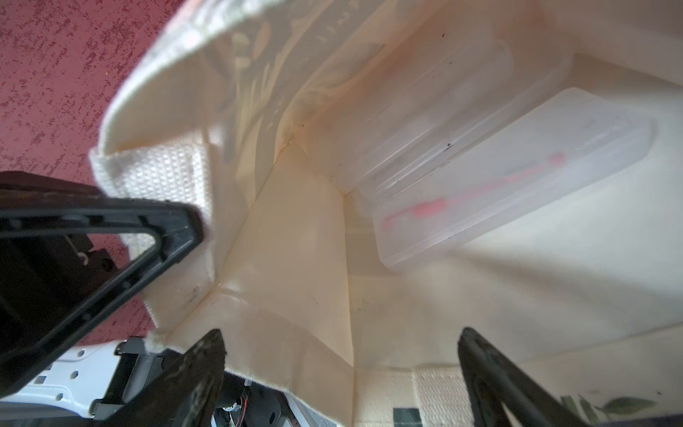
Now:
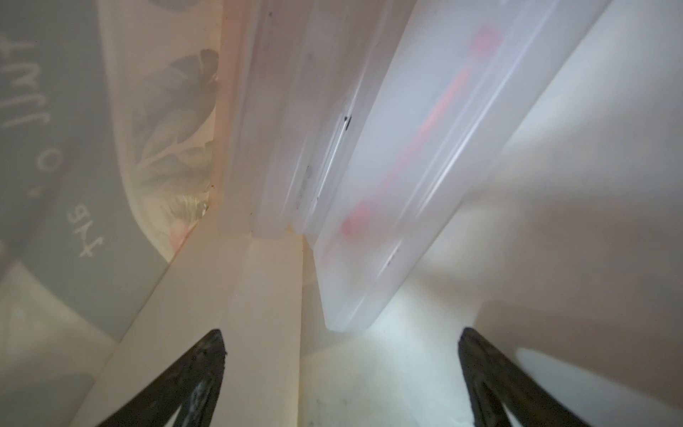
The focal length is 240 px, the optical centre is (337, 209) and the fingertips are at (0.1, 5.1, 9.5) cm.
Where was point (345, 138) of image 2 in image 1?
[444, 152]
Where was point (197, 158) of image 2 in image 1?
[320, 102]
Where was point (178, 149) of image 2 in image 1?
[322, 91]
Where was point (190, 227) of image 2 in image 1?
[283, 146]
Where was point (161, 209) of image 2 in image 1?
[284, 124]
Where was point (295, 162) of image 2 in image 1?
[395, 150]
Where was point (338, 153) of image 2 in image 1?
[432, 158]
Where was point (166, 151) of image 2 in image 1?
[318, 89]
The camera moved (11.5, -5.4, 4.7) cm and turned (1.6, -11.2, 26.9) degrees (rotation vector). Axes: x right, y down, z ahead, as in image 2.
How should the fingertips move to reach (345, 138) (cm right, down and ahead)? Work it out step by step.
Match in image 1: (444, 152)
Lens distortion: small
With the camera's turn undone = (444, 152) rotated by (-1.6, 11.2, -26.9) degrees = (462, 96)
Parallax in x = 462 - 345 = 117 px
Pixels from centre = 462 - 337 = 125 px
Depth = (focal length × move right - pixels from centre × move ahead) / parallax = (240 × 11.5 - 125 × 4.7) / 117 = (2760 - 587.5) / 117 = 2172.5 / 117 = 18.6 cm
Right of the camera ≈ 0.6 cm
Down from the camera ≈ -5.1 cm
From the fingertips = (right, down, depth) - fingertips = (0.6, -5.1, 18.6) - (0.1, 5.1, 9.5) = (0.5, -10.2, 9.1) cm
If I closed now, would that point be between the fingertips? no
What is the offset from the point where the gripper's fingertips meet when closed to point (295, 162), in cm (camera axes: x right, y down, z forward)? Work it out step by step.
Match in image 1: (395, 150)
Lens distortion: small
With the camera's turn undone = (395, 150) rotated by (-1.6, 11.2, -26.9) degrees = (411, 122)
Parallax in x = 411 - 295 = 116 px
Pixels from centre = 411 - 337 = 74 px
Depth = (focal length × move right - pixels from centre × move ahead) / parallax = (240 × 11.5 - 74 × 4.7) / 116 = (2760 - 347.8) / 116 = 2412.2 / 116 = 20.8 cm
Right of the camera ≈ -3.7 cm
Down from the camera ≈ -3.8 cm
From the fingertips = (right, down, depth) - fingertips = (-3.7, -3.8, 20.8) - (0.1, 5.1, 9.5) = (-3.8, -8.9, 11.3) cm
If I closed now, would that point be between the fingertips? no
